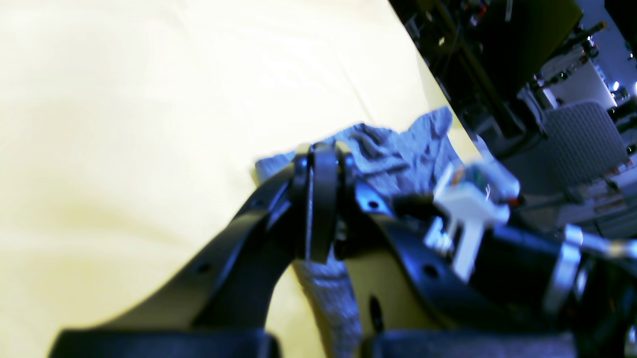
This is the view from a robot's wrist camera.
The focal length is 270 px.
Could you estimate how far point <463, 38> is from the camera, in cm?
68.2 cm.
Would you say point <291, 288> sits under 40 cm away from the camera? (yes/no)
Yes.
What's the distance between point <291, 288> and point <249, 177>, in cm?
10.2 cm.
Point <50, 181> vs point <15, 273>, which is nearer the lens?
Point <15, 273>.
Check: point <286, 294> nearer than 9 cm to camera? (yes/no)
No.
Point <247, 183> is less than 60 cm from camera, true? (yes/no)
Yes.
Estimate the camera's range to point <249, 177>. (in cm)
24.2 cm.
